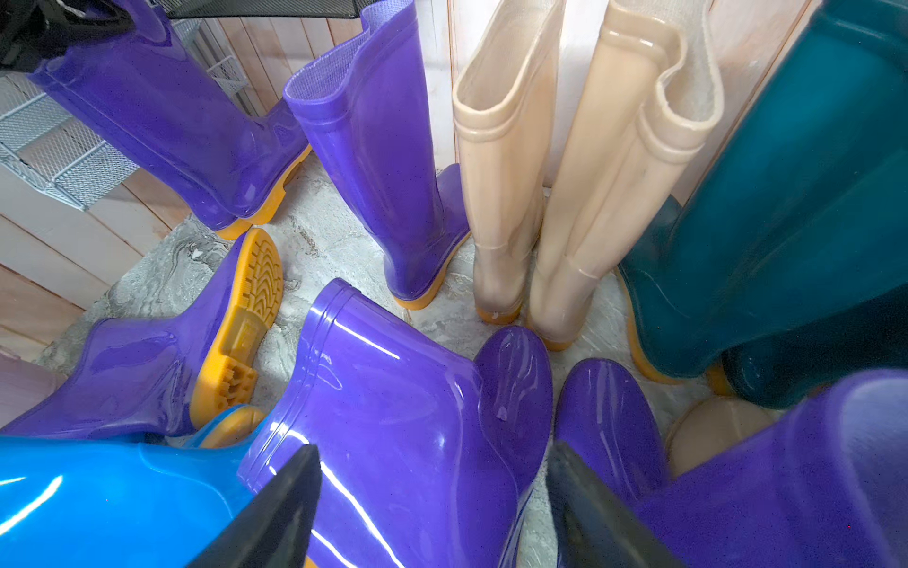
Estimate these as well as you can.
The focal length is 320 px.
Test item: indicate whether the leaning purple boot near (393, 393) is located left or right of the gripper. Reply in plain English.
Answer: left
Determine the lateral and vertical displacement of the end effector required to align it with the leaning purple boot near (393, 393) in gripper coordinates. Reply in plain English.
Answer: The gripper should go 0.028 m left and 0.062 m down.
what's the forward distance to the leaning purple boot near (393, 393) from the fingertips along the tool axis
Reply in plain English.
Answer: Roughly 0.088 m.
